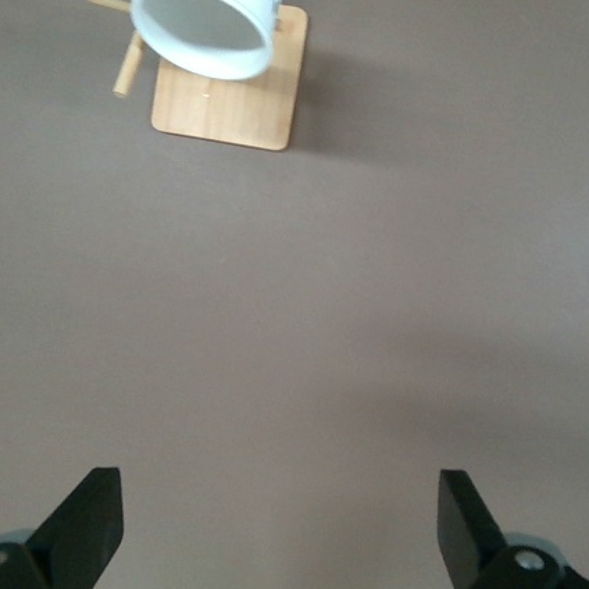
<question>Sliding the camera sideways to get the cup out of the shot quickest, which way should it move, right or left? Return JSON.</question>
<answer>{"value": "right"}</answer>
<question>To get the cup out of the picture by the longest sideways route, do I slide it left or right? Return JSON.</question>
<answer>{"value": "right"}</answer>
